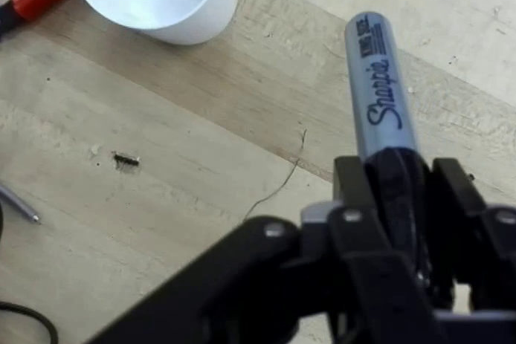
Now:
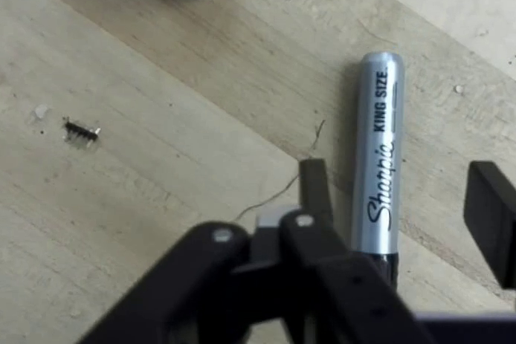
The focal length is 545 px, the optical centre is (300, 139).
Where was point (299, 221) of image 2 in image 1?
on the gripper
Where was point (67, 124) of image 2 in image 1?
[115, 156]
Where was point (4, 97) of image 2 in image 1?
[66, 142]
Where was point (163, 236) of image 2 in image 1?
[197, 230]
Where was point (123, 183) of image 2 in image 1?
[163, 194]
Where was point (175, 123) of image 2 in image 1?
[194, 145]
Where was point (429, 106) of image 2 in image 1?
hidden
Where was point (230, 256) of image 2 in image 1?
on the gripper
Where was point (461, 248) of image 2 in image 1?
hidden
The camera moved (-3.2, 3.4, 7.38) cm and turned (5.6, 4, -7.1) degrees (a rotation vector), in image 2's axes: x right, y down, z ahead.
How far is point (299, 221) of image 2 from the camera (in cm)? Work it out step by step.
Match in image 1: it moves with the camera, so can't triangulate
Depth: about 12.5 cm
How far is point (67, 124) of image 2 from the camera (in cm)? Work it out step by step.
Match in image 1: (115, 156)
Lens distortion: small
With the camera's turn undone = (115, 156) rotated by (-5.6, -4, 7.1) degrees = (66, 184)
Disparity in y = 184 - 124 = 60 px
Pixels from centre = 184 - 139 = 45 px
Depth = (focal length * move down - pixels from centre * move ahead) / disparity = (545 * 3.4 - 45 * 7.38) / 60 = (1853 - 332.1) / 60 = 1520.9 / 60 = 25.3 cm
